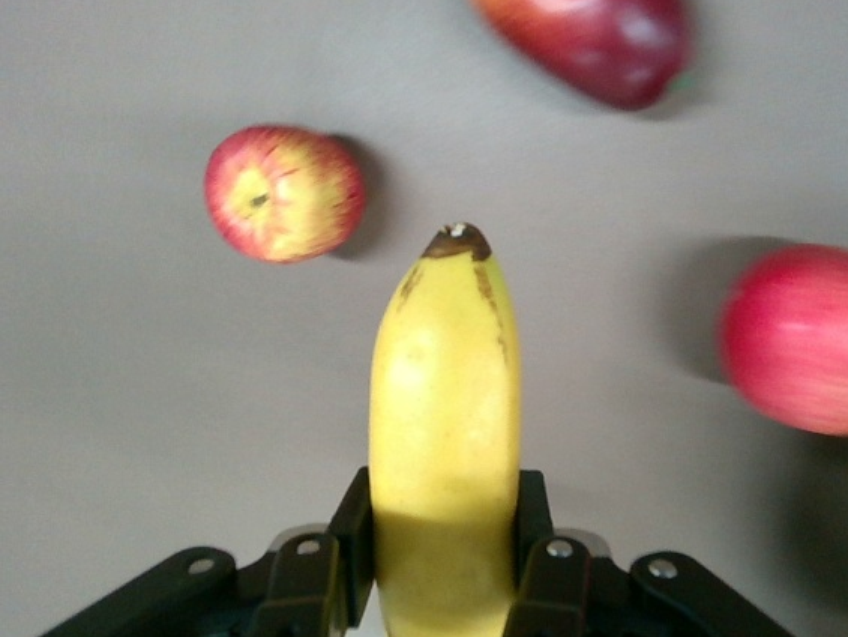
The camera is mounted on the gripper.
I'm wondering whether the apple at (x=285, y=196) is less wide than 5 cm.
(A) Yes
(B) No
B
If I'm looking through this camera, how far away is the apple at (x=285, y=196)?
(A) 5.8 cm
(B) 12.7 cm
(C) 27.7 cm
C
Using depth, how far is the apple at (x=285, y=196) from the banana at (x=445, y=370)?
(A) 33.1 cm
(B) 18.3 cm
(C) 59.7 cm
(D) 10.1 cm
B
